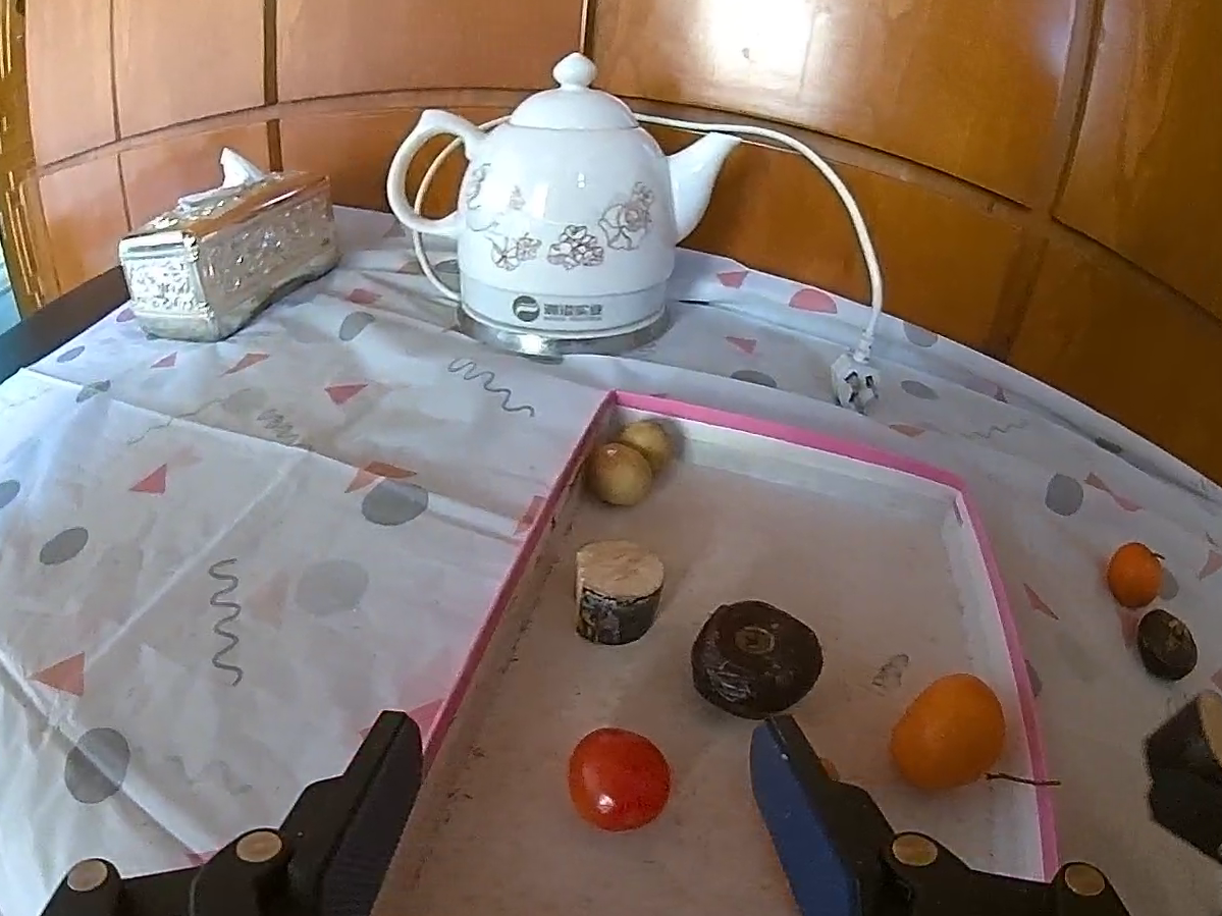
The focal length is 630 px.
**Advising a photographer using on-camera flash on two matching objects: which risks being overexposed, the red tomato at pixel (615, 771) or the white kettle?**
The red tomato.

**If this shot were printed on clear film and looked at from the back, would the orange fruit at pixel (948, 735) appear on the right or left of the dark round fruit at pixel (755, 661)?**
Left.

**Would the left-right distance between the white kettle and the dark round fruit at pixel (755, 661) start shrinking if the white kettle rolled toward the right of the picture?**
Yes.

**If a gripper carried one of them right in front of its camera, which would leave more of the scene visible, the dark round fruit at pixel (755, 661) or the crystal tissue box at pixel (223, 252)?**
The dark round fruit.

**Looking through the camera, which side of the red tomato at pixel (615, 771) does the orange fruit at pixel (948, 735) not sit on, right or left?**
Left.

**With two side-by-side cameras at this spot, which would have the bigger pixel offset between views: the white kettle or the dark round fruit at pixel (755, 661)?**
The dark round fruit.

